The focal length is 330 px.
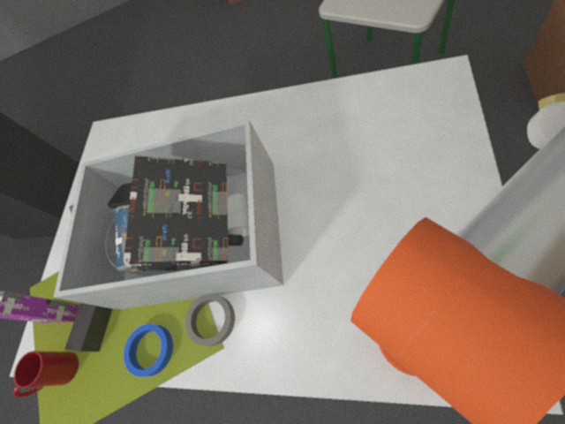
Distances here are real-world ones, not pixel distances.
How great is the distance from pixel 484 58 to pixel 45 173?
2.126 metres

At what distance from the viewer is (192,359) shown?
667mm

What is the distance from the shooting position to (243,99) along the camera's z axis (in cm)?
92.6

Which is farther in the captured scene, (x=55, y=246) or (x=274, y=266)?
(x=55, y=246)

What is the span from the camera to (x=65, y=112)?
7.451 ft

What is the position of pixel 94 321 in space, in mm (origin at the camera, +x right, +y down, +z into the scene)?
(-410, 240, 716)

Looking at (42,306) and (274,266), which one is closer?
(274,266)

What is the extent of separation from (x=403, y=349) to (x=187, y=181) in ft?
1.682

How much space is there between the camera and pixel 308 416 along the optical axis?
3.800ft

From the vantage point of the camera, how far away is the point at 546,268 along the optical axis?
19.7 centimetres

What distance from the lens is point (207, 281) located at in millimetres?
596

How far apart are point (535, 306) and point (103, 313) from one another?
79.9 cm

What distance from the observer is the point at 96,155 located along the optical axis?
3.274 ft

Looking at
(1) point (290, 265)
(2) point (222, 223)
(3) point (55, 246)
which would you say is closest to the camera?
(2) point (222, 223)

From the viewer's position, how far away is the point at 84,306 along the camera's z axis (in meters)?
0.724

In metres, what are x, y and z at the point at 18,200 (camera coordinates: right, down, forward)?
(-1.125, -0.047, 1.398)

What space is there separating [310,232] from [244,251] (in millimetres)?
153

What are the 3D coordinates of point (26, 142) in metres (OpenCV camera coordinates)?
(-1.129, -0.306, 1.447)

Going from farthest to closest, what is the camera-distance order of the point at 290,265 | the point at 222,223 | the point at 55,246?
the point at 55,246
the point at 290,265
the point at 222,223

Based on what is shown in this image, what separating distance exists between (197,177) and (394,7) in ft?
3.481

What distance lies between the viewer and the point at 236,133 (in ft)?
2.223

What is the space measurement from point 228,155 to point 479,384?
651 mm
